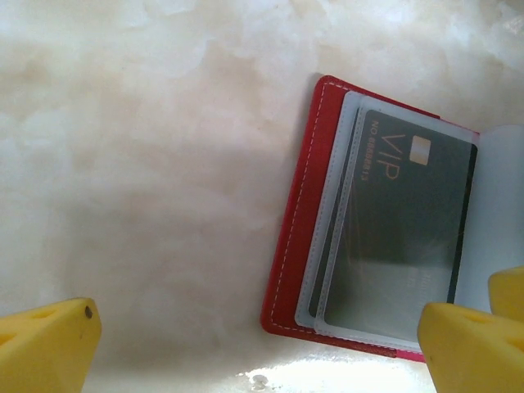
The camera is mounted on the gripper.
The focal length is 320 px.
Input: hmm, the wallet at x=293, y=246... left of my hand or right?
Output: Measured against the claw, the wallet at x=293, y=246 lies right.
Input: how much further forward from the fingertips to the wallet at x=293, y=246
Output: The axial distance from the jaws to the wallet at x=293, y=246 is 3.4 centimeters.
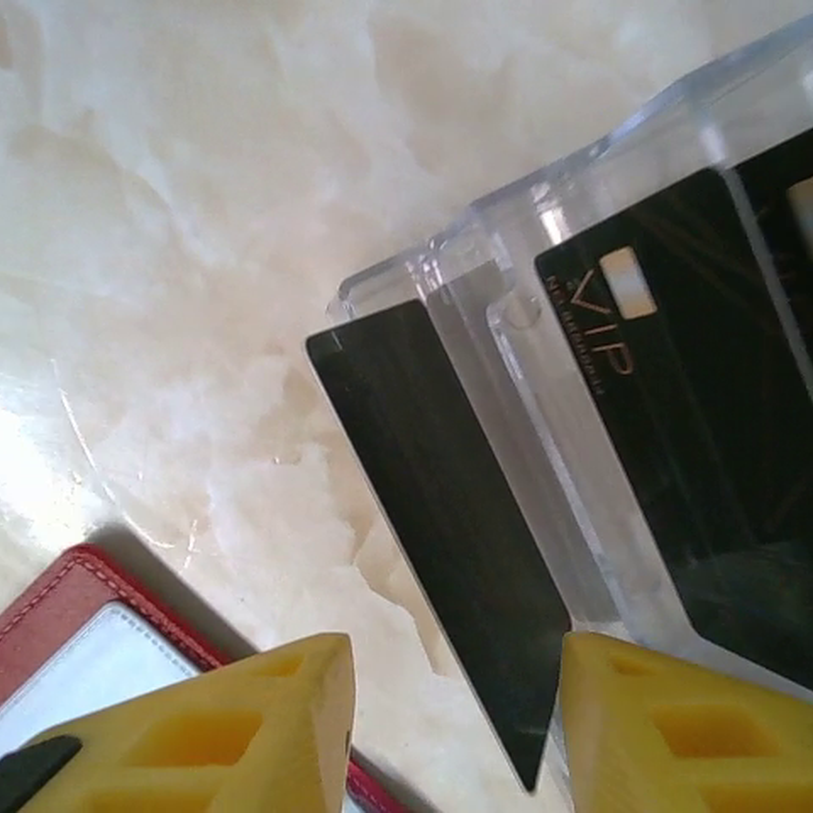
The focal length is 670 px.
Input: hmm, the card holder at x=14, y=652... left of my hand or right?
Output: Measured against the claw, the card holder at x=14, y=652 lies left.
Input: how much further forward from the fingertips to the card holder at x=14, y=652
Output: The axial distance from the jaws to the card holder at x=14, y=652 is 4.0 centimeters.
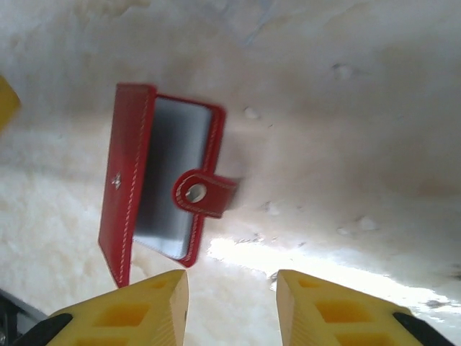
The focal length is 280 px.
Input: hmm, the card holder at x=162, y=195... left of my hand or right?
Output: Measured against the claw, the card holder at x=162, y=195 lies left.
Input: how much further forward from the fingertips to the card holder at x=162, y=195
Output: The axial distance from the jaws to the card holder at x=162, y=195 is 8.9 centimeters.
